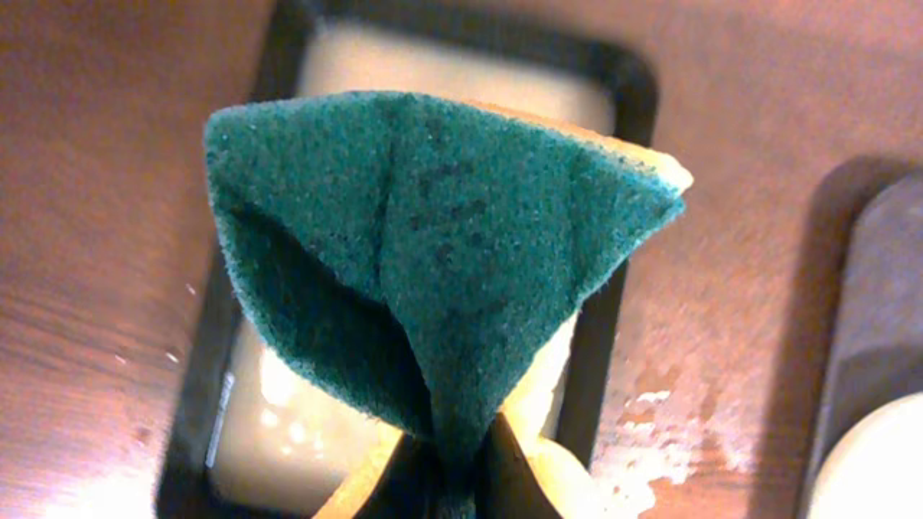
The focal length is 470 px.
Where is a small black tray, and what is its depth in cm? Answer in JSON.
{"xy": [479, 30], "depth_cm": 24.0}
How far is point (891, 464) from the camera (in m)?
0.27
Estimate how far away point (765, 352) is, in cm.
26.7
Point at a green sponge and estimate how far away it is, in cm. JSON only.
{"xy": [430, 224], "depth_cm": 7.5}
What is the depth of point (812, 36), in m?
0.28
